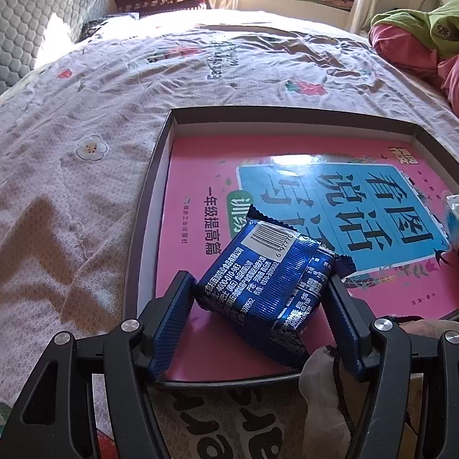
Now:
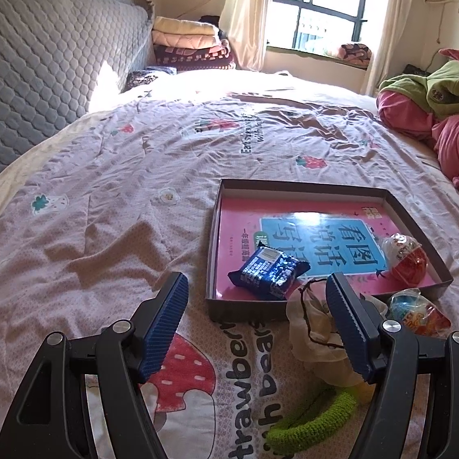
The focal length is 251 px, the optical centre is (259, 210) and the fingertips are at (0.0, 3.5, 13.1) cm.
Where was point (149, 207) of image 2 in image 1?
[56, 170]
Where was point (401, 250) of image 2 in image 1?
out of view
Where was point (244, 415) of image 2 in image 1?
out of view
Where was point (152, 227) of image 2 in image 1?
[54, 205]
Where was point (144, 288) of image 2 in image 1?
[48, 319]
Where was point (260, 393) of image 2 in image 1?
out of view
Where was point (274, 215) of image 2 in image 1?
[261, 160]
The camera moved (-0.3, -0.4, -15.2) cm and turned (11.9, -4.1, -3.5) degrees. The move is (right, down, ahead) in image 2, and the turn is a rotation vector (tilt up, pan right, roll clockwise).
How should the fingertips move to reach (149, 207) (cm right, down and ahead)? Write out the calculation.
Match in image 1: (56, 170)
Lens distortion: too large to triangulate
Depth by eye ≈ 32.8 cm
Right of the camera ≈ -15.5 cm
Down from the camera ≈ -0.5 cm
From the fingertips = (right, down, depth) − fingertips = (-15.5, -0.5, 32.8) − (0.0, 3.5, 13.1) = (-15.5, -4.0, 19.7) cm
Between the fingers? no
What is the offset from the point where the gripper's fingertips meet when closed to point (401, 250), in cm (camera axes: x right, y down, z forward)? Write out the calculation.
Match in image 1: out of view, so can't triangulate
Depth by eye ≈ 26.2 cm
Right of the camera ≈ 16.8 cm
Down from the camera ≈ 4.7 cm
From the fingertips = (right, down, depth) − fingertips = (16.8, 4.7, 26.2) − (0.0, 3.5, 13.1) = (16.8, 1.2, 13.1) cm
Between the fingers? no
